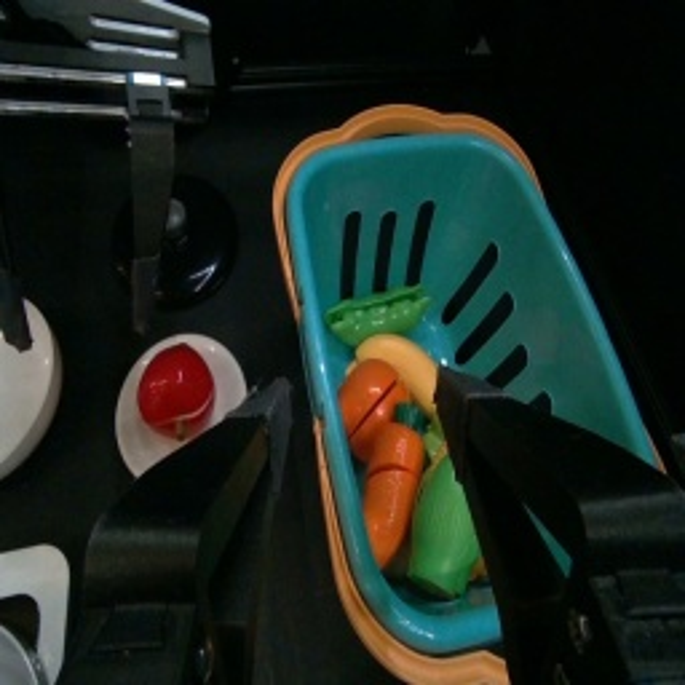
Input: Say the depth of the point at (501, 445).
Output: Close to 10.0 centimetres.
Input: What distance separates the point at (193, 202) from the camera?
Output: It's 40.6 centimetres away.
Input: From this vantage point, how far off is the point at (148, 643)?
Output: Looks like 6.7 centimetres.
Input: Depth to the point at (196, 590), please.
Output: 7.0 centimetres or so.
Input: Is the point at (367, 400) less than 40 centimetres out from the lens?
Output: Yep.
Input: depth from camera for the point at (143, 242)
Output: The depth is 20.9 centimetres.
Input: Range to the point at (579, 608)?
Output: The point at (579, 608) sits about 7.4 centimetres away.
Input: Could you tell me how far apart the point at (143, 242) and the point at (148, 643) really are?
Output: Close to 17.4 centimetres.
